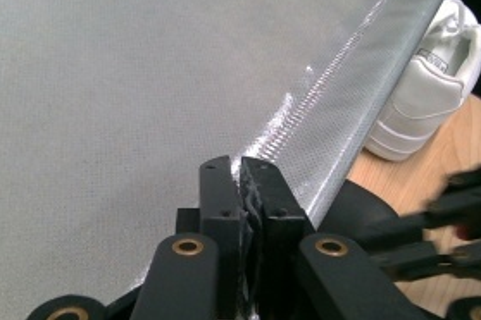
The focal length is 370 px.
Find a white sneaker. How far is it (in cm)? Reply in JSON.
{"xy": [440, 74], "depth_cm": 31.3}
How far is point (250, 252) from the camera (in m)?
0.089
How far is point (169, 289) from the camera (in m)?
0.062
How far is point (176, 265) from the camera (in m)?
0.069
